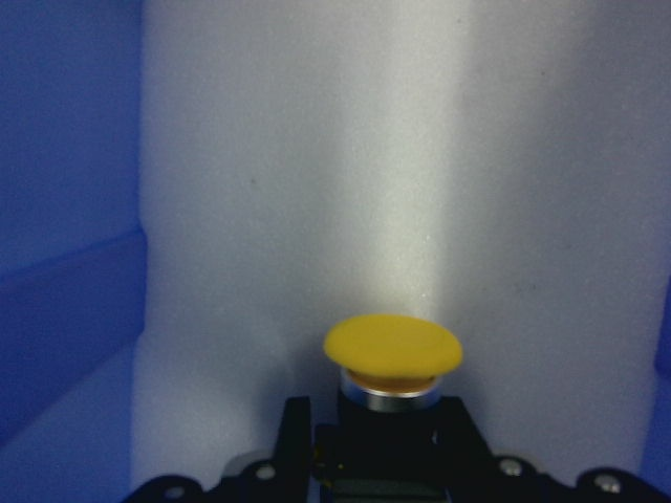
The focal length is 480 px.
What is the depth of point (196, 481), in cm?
11.0
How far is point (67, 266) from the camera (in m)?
0.12
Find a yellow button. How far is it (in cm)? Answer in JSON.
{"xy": [385, 346], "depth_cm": 14.5}
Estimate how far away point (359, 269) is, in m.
0.16
